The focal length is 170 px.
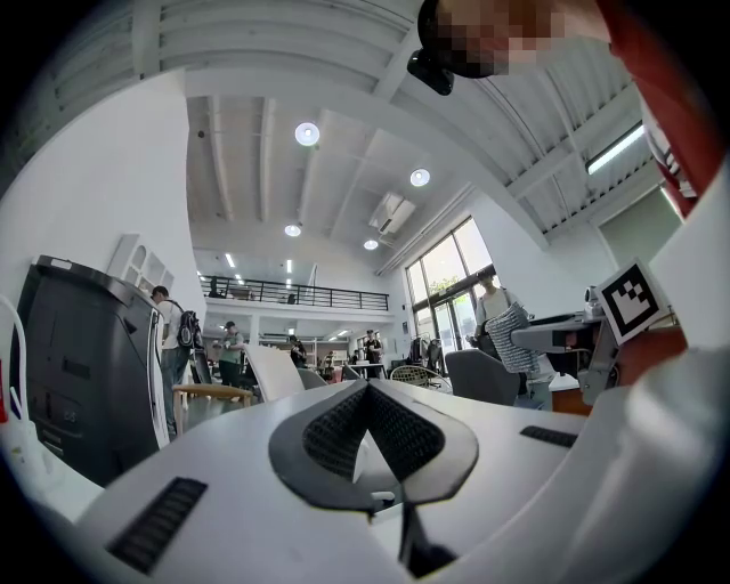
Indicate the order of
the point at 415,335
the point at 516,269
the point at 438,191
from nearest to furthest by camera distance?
the point at 516,269, the point at 438,191, the point at 415,335

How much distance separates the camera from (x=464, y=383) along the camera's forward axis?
0.792m

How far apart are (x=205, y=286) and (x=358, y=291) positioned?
554.6 cm

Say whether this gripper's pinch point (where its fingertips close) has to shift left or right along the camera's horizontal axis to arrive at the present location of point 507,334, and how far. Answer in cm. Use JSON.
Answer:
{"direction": "right", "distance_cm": 20.2}

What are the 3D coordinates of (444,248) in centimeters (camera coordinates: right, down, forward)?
(259.5, -152.2, 509.2)

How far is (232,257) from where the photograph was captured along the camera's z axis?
5429 mm

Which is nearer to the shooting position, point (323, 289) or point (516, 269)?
point (516, 269)

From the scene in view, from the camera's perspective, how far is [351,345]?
6.979 m

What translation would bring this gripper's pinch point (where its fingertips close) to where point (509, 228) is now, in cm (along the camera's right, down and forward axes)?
(310.1, -148.0, 276.9)

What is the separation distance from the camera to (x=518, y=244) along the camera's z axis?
270.7 cm

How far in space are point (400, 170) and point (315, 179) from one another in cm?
261.7

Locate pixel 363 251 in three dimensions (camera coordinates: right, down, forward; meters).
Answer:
(0.020, -1.914, 7.304)

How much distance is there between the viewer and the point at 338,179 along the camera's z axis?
4.738 m

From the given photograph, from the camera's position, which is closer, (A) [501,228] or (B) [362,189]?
(A) [501,228]

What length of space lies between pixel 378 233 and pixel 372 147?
3.185 meters

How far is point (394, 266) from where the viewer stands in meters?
6.843

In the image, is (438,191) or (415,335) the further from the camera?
(415,335)

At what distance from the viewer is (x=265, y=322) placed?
5550 millimetres

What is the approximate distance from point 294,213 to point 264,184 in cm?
158.4

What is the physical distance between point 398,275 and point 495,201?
5.231 m

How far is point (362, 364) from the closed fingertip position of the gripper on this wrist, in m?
3.557

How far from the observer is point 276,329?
19.759 feet

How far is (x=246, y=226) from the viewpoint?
219.50 inches

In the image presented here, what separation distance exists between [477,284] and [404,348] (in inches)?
132.40

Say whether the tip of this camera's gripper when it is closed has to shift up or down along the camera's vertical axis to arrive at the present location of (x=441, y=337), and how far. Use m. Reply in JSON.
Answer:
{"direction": "down", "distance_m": 1.196}

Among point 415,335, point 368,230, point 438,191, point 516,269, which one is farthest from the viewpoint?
point 368,230

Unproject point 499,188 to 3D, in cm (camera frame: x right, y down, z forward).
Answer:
(148.5, -116.9, 141.1)
